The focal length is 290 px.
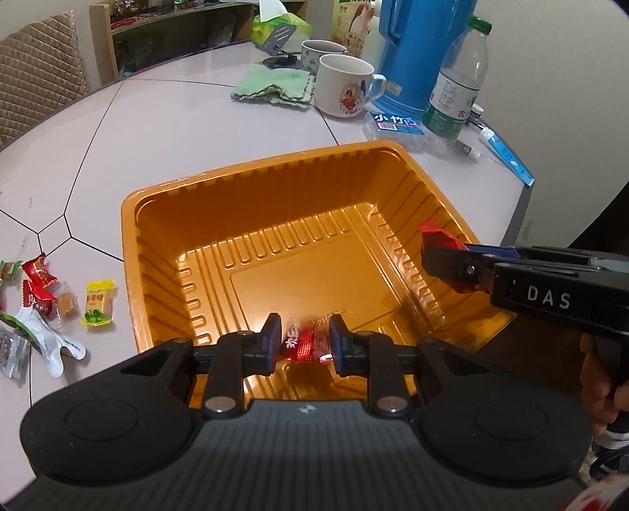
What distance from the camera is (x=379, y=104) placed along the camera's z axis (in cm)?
46.0

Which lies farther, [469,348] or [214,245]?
[214,245]

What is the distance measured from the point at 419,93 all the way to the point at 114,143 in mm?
479

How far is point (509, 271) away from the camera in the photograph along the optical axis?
4.03 inches

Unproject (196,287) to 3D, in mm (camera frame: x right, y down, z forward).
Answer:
(-95, 33, 240)

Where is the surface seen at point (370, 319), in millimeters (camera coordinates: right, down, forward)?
(55, 61, 246)

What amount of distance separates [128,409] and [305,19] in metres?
1.532

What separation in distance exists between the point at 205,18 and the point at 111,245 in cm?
140.5

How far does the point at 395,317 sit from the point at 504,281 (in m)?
0.153

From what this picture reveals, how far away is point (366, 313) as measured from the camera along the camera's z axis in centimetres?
24.9

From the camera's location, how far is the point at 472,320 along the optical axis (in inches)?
8.39

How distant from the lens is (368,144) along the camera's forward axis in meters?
0.277

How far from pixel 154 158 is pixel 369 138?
29.7 cm

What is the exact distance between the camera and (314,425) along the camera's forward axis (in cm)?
5.4

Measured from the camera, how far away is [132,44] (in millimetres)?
902

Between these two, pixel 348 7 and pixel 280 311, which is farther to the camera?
pixel 348 7

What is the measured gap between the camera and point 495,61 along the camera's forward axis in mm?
645

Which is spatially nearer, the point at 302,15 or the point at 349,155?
the point at 349,155

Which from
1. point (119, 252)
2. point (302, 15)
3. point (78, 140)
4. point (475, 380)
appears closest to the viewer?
point (475, 380)

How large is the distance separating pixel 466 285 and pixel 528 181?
46.1 centimetres

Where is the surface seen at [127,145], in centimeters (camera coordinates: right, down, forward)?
(-25.1, -14.5, 33.8)

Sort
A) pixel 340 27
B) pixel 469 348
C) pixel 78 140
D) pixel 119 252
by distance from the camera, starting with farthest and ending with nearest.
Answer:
pixel 340 27 > pixel 78 140 > pixel 119 252 > pixel 469 348

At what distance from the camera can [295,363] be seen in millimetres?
215
